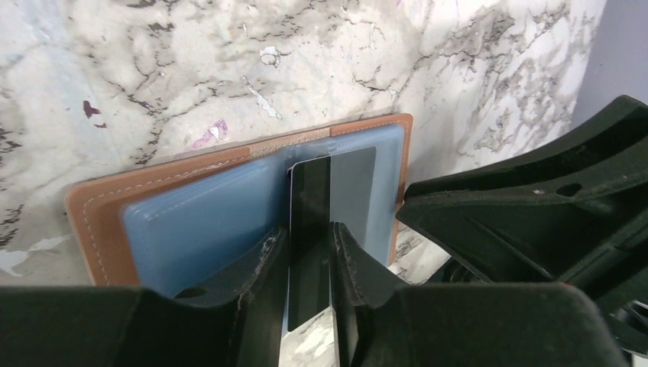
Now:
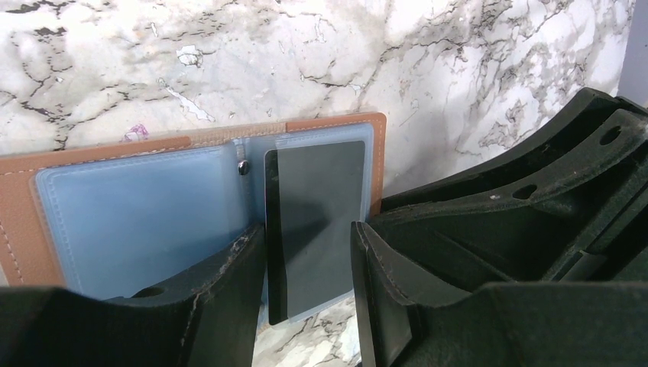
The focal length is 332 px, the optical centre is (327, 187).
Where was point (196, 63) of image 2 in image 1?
[274, 63]
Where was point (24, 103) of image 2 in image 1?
[130, 96]
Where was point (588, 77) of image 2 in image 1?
[557, 90]
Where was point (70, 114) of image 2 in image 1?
[167, 108]
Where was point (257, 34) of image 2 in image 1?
[325, 39]
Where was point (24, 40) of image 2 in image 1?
[139, 34]
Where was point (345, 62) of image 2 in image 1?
[388, 68]
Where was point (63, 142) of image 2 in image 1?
[157, 135]
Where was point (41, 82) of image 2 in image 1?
[147, 76]
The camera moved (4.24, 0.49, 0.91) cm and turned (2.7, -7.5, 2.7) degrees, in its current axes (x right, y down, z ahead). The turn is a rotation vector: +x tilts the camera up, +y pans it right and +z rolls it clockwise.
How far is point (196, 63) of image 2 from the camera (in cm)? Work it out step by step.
In image 1: (274, 63)
Lens distortion: small
Without the rotation = (274, 63) rotated by (-2.7, 7.5, -2.7) degrees = (313, 84)
Parallax in x = 313 - 196 = 117 px
Pixels from centre = 313 - 327 = -14 px
Depth = (focal length * move right - pixels from centre * move ahead) / parallax = (332 * 4.24 - (-14) * 0.91) / 117 = (1407.68 - (-12.74)) / 117 = 1420.42 / 117 = 12.1 cm
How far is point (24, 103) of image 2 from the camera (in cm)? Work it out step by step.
In image 1: (130, 96)
Lens distortion: small
Without the rotation = (130, 96) rotated by (-2.7, 7.5, -2.7) degrees = (183, 126)
Parallax in x = 183 - 24 = 159 px
Pixels from centre = 183 - 327 = -144 px
Depth = (focal length * move right - pixels from centre * move ahead) / parallax = (332 * 4.24 - (-144) * 0.91) / 159 = (1407.68 - (-131.04)) / 159 = 1538.72 / 159 = 9.7 cm
